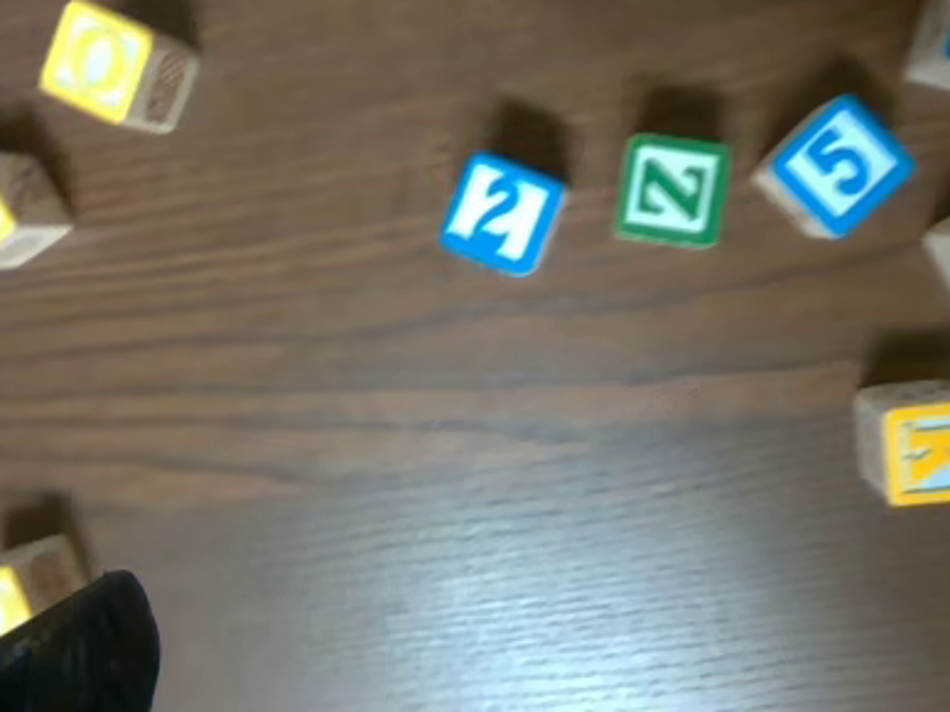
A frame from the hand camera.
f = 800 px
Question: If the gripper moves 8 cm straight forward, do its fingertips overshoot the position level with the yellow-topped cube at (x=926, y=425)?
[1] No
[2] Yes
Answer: [1] No

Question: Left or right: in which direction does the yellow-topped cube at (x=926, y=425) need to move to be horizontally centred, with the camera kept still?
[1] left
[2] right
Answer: [1] left

